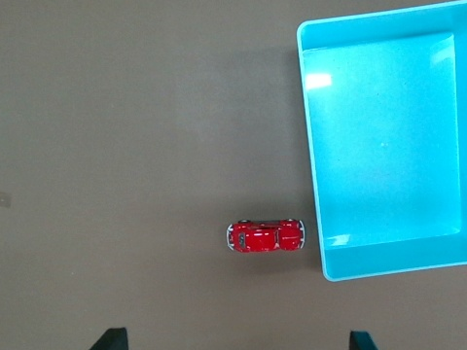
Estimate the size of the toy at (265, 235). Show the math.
Physical size ≈ 11.3 cm
Edge pixels: (227, 236), (303, 235)
Size in pixels = √((303 - 227)² + (236 - 235)²) = 76 px
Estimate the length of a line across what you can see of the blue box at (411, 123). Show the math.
Physical size ≈ 31.8 cm
Edge pixels: (399, 10), (427, 267)
Size in pixels = √((427 - 399)² + (267 - 10)²) = 259 px
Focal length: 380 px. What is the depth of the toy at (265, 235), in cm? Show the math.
Depth = focal length × physical size / size in pixels = 380 × 11.3 / 76 = 56.5 cm
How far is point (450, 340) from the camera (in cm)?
60.3
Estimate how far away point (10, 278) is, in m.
0.590
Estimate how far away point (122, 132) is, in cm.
55.0
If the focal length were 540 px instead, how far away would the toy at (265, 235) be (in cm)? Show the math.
Depth = focal length × physical size / size in pixels = 540 × 11.3 / 76 = 80.3 cm
